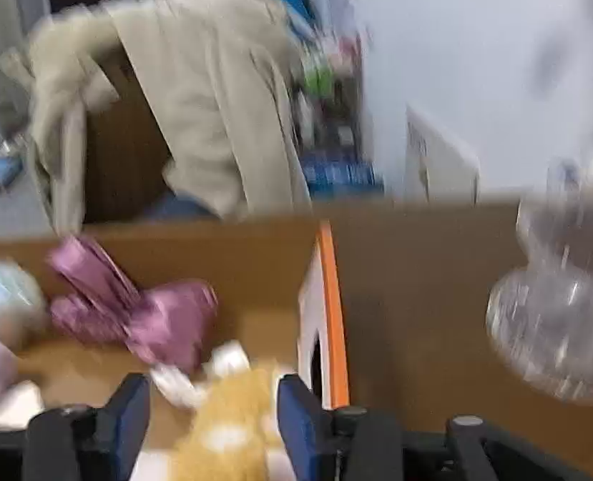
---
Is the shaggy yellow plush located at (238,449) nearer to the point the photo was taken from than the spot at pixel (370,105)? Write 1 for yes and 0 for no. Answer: 1
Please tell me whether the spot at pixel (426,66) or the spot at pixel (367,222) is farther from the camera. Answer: the spot at pixel (426,66)
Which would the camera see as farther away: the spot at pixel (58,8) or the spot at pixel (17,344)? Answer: the spot at pixel (58,8)
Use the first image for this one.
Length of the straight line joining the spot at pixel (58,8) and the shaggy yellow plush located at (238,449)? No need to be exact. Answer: ~473 centimeters
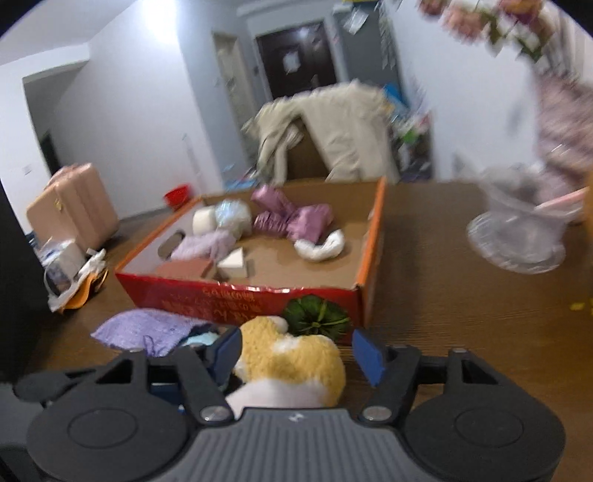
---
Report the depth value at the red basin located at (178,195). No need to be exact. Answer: ~279 centimeters
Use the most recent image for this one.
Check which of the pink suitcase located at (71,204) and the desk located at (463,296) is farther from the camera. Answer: the pink suitcase
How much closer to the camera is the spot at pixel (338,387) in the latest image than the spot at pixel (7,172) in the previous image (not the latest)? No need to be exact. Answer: 234 centimeters
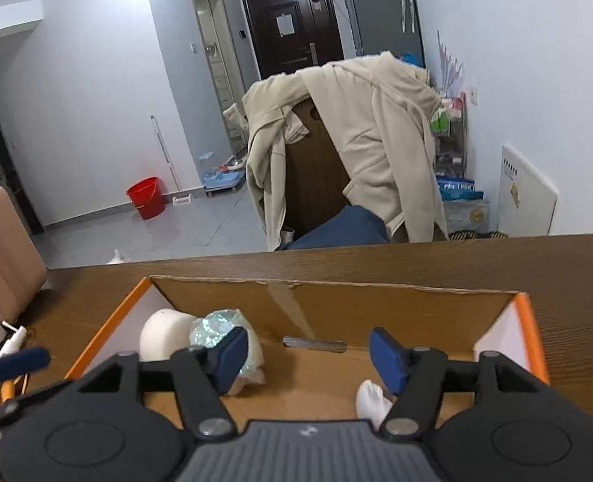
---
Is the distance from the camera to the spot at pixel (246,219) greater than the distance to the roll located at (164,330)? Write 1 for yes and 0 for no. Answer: 1
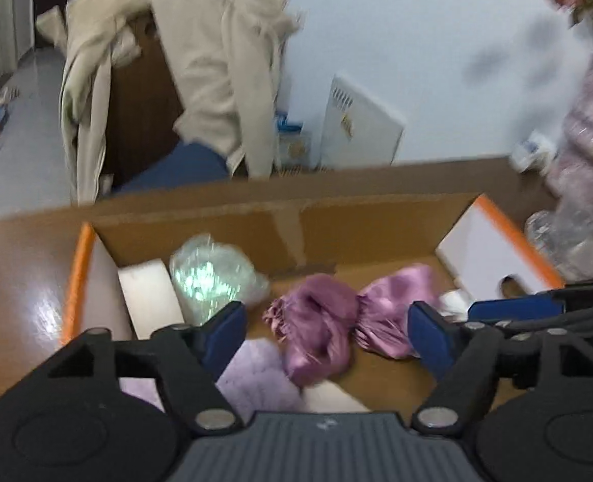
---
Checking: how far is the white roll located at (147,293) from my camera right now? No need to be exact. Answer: ~21 centimeters
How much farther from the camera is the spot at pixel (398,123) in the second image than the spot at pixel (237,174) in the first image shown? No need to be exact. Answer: 56 centimeters
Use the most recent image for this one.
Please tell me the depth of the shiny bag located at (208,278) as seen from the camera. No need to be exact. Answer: ~24 centimeters
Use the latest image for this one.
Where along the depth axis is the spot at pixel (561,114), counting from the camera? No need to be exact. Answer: ~56 centimeters
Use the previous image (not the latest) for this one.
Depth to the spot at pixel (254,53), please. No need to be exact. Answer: ~390 centimeters
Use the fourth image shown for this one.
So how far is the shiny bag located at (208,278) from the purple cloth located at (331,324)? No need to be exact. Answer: ~8 centimeters
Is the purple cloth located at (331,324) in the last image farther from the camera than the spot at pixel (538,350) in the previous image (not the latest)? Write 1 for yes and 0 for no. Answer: 1
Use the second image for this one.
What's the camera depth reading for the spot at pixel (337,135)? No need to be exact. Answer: ~92 centimeters
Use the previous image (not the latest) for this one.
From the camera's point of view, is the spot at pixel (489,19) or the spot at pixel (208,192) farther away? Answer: the spot at pixel (208,192)
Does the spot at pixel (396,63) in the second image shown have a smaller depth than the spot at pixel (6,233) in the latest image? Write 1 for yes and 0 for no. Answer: 0
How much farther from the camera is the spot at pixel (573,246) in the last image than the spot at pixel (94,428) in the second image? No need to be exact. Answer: 32 centimeters
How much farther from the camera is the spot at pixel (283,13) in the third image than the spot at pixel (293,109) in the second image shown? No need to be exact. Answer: 257 centimeters
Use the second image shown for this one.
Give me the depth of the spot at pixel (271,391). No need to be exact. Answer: ~15 centimeters
